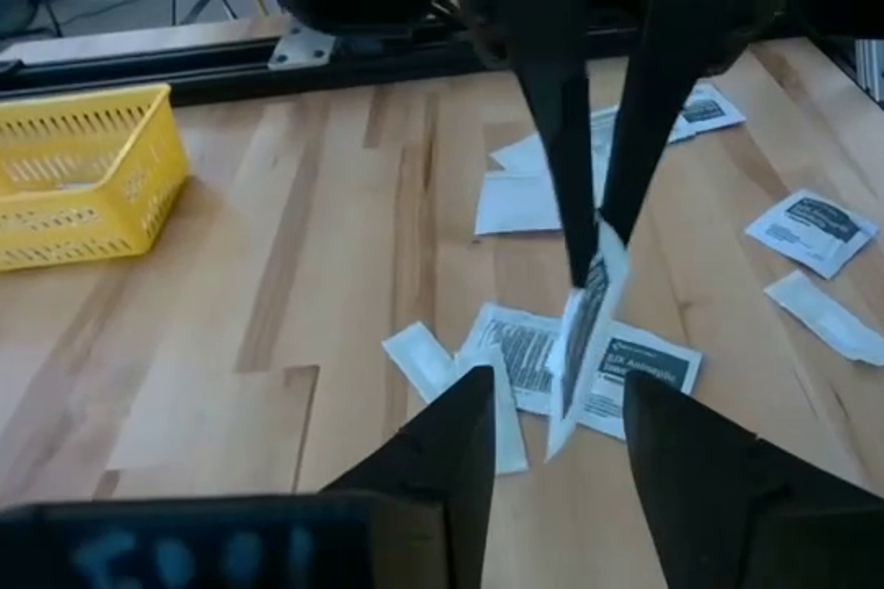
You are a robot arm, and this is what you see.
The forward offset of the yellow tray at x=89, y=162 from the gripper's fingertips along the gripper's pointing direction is 27.7 centimeters.
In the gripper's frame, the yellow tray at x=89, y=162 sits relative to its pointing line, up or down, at 2.0 centimeters up.
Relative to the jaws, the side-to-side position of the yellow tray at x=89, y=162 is 30.9 centimeters left.
